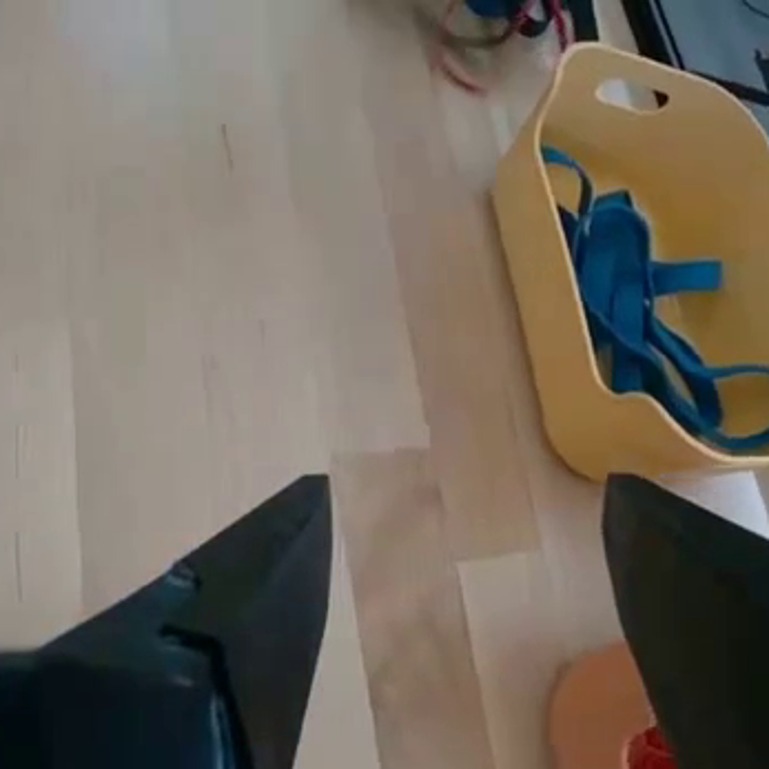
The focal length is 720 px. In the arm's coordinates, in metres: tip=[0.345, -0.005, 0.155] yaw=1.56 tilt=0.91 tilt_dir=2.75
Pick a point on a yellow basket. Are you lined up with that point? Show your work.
Yellow basket: at (683, 154)
Spot straight below the gripper: (217, 645)
Gap right in the picture: about 0.217 m
Gap up in the picture: about 0.266 m
Picture right, in the arm's axes = (cos(yaw), sin(yaw)) = (cos(1.56), sin(1.56)) = (0.011, 1.000)
Picture up, in the arm's axes = (-sin(yaw), cos(yaw)) = (-1.000, 0.011)
Move = gap right * picture right + gap up * picture up = 0.217 * (0.011, 1.000) + 0.266 * (-1.000, 0.011) = (-0.264, 0.220) m
New position = tip + move = (0.345, -0.005) + (-0.264, 0.220) = (0.081, 0.215) m
Length of the move = sqrt((-0.264)^2 + 0.220^2) = 0.344 m
Lined up (within 0.02 m)? 0.344 >= 0.02, so no
